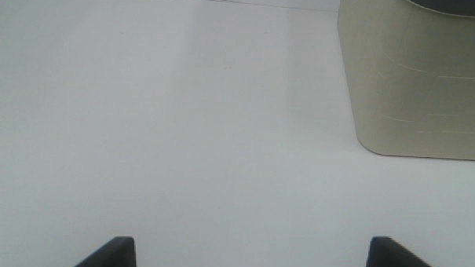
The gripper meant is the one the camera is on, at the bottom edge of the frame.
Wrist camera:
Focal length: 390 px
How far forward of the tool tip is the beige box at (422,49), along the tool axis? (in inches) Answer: Still 10.1 in.
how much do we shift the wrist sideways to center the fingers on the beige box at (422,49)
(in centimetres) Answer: About 15.6 cm right.
